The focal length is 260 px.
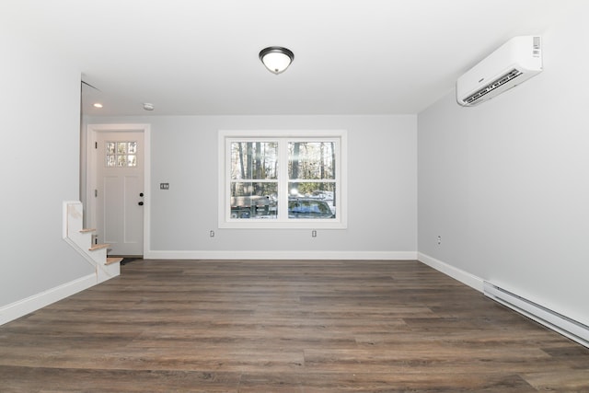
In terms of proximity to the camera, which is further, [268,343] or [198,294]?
[198,294]

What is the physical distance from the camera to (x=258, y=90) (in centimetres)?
332

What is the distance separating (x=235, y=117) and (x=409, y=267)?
12.0ft

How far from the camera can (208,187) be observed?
438 centimetres

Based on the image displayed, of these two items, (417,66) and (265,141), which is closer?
(417,66)

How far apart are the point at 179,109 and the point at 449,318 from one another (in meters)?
4.36

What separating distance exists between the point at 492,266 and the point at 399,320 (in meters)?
1.33

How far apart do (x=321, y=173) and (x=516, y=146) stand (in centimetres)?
269

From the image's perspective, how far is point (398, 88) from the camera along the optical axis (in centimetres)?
327

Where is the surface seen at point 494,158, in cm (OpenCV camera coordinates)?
(205, -39, 264)

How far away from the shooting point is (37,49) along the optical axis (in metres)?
2.36

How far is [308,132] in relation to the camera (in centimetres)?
437

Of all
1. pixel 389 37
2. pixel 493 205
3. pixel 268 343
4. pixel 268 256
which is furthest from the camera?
pixel 268 256

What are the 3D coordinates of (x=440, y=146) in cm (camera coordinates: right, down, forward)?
(205, -70, 362)

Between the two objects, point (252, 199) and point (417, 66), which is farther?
point (252, 199)

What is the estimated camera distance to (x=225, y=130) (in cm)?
438

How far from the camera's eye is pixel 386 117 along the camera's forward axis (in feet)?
14.3

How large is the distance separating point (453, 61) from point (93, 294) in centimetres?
444

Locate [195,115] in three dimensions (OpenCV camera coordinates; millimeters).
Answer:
(-1674, -1370, 4359)

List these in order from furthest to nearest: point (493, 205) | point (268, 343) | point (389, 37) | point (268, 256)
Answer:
point (268, 256) > point (493, 205) > point (389, 37) > point (268, 343)

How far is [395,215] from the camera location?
432 cm

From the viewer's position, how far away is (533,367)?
61.1 inches

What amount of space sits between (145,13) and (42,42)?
1.24 meters
